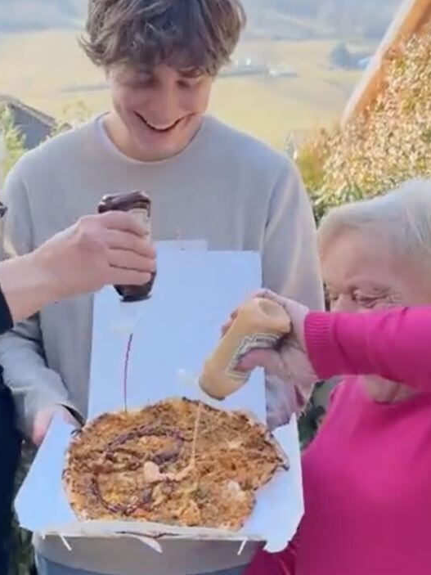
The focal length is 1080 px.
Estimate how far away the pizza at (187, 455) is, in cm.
151.6
